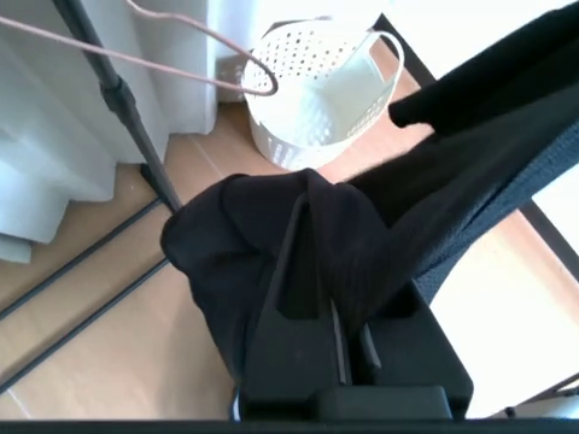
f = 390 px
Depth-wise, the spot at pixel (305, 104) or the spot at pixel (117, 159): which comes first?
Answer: spot at pixel (117, 159)
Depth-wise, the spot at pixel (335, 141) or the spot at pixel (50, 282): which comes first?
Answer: spot at pixel (50, 282)
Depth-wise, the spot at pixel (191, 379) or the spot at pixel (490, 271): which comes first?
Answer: spot at pixel (191, 379)
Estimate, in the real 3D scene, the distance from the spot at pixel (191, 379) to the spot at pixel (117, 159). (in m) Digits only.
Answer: 0.70
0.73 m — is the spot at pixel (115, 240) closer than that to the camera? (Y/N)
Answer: N
